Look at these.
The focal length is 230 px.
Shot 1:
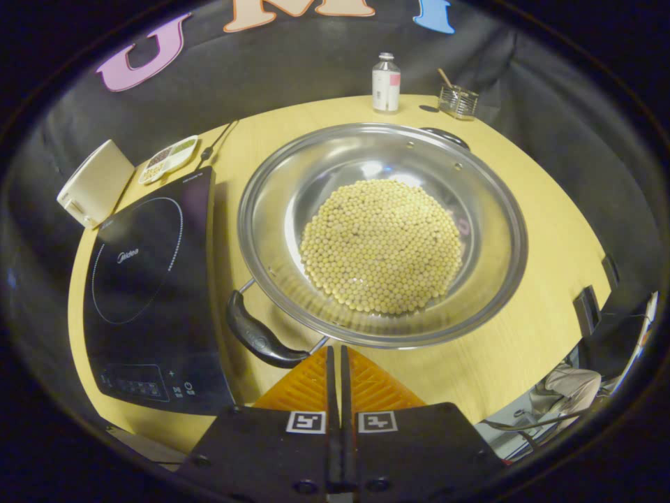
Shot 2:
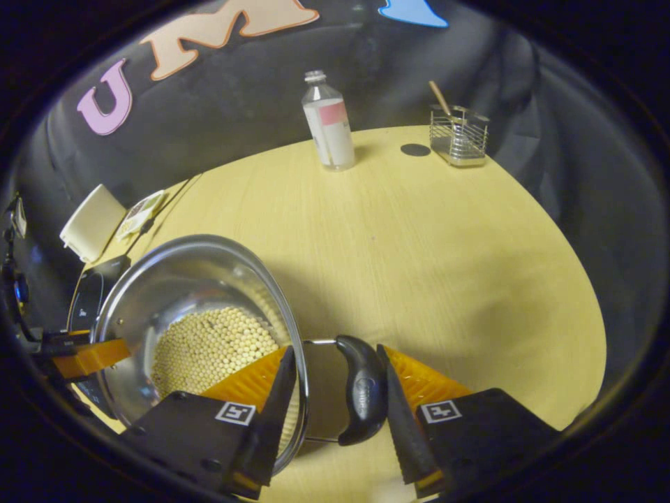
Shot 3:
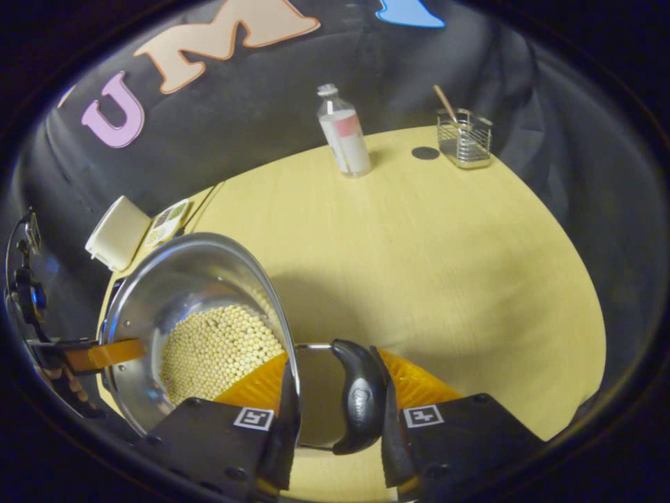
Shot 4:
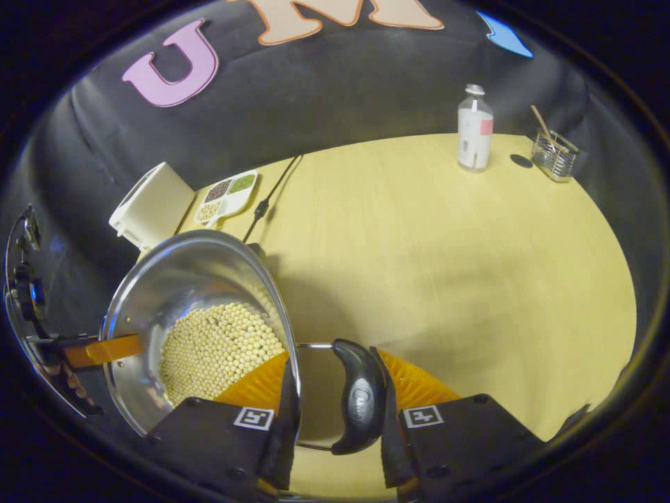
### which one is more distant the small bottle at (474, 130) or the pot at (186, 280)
The small bottle, by depth.

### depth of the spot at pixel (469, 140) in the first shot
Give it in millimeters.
Close to 374 millimeters.

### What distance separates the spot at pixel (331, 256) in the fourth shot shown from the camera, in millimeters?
Roughly 324 millimeters from the viewpoint.

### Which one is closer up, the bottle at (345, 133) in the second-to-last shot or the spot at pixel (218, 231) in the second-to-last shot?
Closer: the bottle at (345, 133) in the second-to-last shot

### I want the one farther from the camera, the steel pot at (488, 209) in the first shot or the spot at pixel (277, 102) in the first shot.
I'd go with the spot at pixel (277, 102) in the first shot.

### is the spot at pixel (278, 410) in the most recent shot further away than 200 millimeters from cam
nope

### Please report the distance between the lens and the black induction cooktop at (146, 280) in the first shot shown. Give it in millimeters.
I'd say 184 millimeters.

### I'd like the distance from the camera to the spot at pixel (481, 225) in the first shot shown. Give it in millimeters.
About 211 millimeters from the camera.

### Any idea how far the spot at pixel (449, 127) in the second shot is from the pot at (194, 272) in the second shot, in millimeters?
About 420 millimeters, straight-line.

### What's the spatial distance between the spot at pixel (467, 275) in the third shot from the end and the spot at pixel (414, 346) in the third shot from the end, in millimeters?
roughly 96 millimeters

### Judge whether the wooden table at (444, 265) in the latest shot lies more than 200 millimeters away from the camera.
yep

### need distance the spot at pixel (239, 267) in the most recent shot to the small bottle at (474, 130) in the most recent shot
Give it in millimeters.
It comes to 400 millimeters.

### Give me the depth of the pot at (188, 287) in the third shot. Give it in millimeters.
It's 213 millimeters away.

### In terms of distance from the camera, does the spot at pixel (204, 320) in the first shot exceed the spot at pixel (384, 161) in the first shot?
nope

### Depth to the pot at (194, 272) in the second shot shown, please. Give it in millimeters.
Around 200 millimeters.

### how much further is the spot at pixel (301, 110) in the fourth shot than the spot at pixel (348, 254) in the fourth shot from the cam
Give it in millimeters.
84 millimeters.

